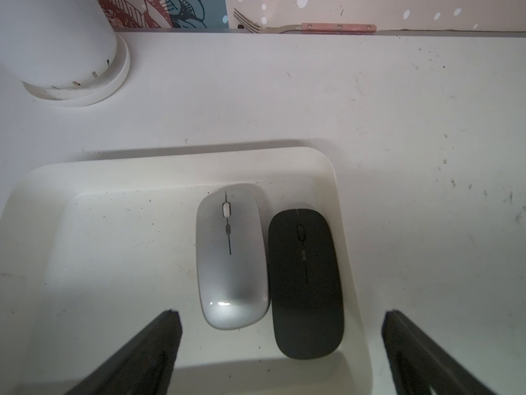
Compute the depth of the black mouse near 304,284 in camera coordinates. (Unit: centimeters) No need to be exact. Roughly 18 cm.
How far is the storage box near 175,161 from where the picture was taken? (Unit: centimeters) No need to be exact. Around 20 cm.
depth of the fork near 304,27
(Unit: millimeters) About 346 mm.
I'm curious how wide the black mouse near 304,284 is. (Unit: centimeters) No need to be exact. About 6 cm across.
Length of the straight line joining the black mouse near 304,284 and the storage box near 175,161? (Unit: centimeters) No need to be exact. Looks like 15 cm.
